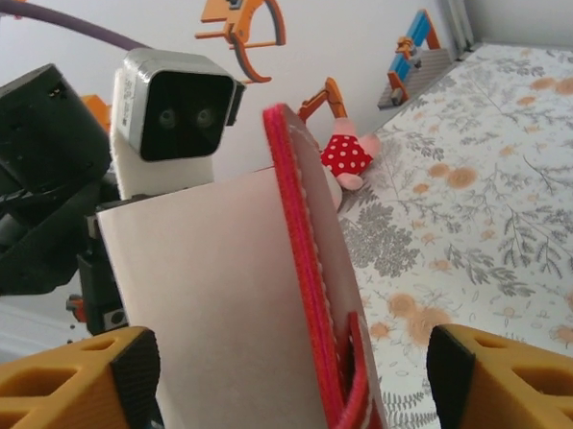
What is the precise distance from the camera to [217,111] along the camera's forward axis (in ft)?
0.565

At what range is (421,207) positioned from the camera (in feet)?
1.697

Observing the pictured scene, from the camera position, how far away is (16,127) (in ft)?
0.632

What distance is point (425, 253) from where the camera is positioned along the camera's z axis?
0.466 m

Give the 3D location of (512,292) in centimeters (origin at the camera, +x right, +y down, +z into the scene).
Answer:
(22.8, 7.8, 37.7)

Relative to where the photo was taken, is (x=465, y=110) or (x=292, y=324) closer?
(x=292, y=324)

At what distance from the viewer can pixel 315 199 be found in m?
0.075

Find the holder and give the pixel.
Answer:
[305, 256]

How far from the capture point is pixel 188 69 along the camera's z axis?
0.153 meters

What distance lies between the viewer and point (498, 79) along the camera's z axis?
609 millimetres

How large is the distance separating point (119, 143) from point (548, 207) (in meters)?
0.443

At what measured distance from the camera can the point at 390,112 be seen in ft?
2.628

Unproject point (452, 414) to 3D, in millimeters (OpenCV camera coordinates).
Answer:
(36, 44, 82)

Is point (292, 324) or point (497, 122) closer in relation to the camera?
point (292, 324)

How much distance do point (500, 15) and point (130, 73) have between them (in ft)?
2.677

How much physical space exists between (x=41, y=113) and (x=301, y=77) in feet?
1.849

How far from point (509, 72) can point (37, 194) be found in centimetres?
67.6

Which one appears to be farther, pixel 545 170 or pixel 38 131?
pixel 545 170
